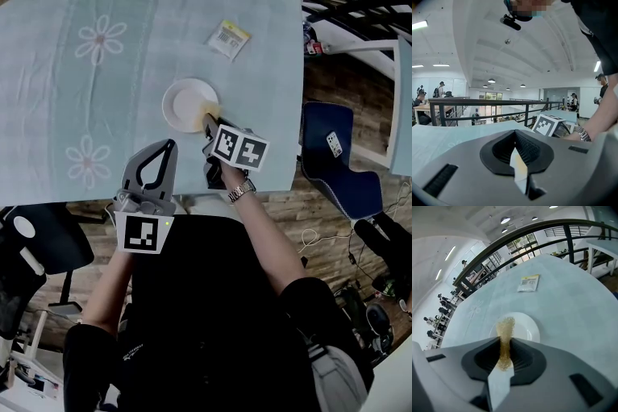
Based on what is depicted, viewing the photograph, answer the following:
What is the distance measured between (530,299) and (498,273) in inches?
119.45

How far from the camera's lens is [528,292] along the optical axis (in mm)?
251

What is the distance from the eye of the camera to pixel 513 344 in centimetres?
9.1

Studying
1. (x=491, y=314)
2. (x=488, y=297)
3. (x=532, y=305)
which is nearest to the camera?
(x=532, y=305)

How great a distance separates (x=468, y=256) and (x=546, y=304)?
5392 mm

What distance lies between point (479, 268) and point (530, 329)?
290.7 centimetres

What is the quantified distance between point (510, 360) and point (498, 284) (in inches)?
17.38

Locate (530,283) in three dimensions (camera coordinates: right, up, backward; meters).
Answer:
(0.068, 0.108, -0.264)

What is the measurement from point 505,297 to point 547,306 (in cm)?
19.4

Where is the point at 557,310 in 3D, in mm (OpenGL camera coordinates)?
(119, -6, -163)

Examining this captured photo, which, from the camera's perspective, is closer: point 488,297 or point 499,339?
point 499,339

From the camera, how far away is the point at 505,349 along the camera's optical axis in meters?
0.10

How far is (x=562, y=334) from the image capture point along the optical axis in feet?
0.42

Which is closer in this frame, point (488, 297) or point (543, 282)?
point (543, 282)

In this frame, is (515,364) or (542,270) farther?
(542,270)

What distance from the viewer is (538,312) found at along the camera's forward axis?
0.619 feet

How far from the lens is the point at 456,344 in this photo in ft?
0.89

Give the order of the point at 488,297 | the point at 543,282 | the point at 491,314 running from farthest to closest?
the point at 488,297, the point at 491,314, the point at 543,282

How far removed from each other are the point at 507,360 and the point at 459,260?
5.78 m

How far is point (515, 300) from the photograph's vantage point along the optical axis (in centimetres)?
26.0

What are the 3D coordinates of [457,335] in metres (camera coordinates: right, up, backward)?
(-0.390, -0.187, -0.321)

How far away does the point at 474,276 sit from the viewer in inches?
66.95

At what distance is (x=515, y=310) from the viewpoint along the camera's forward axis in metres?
0.23
